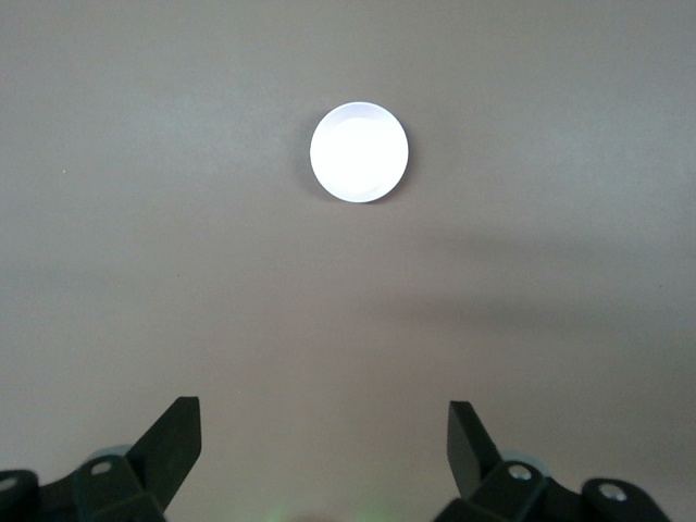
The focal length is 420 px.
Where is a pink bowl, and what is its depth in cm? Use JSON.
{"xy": [359, 152], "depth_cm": 55.5}
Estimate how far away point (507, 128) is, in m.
0.548
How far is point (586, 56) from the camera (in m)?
0.528
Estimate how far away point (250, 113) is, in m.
0.555
